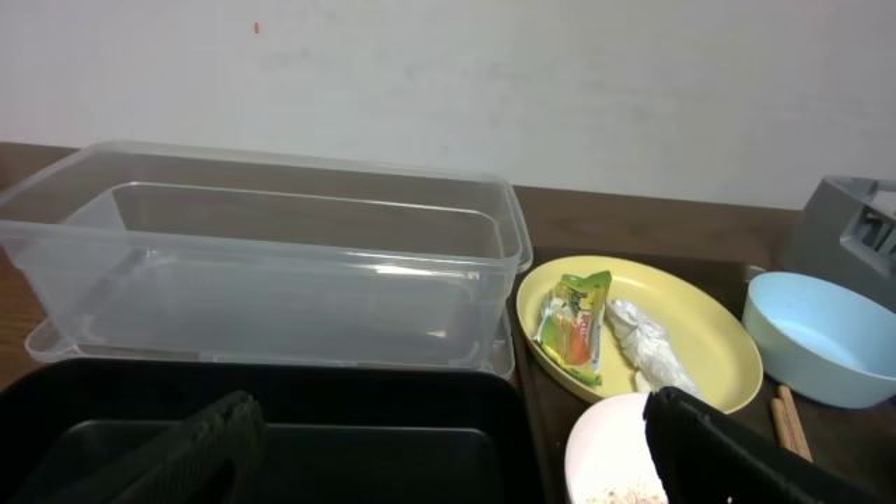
Q1. Distance from the jaw tips to the wooden chopstick seen at x=798, y=434 along the approach axis?
A1. 5.6 inches.

Q2. Is the black tray seen at x=387, y=436 positioned less than 5 inches from the arm's fingertips? (yes/no)
A2. No.

Q3. is the light blue bowl seen at x=822, y=331 left of the jaws
(yes/no)
A3. No.

Q4. distance left right from fingers to the wooden chopstick seen at x=798, y=434?
A4. Right 9.0 inches.

Q5. Up or down, in the image from the gripper's camera, to point the fingers at the wooden chopstick seen at x=798, y=434?
A5. Down.

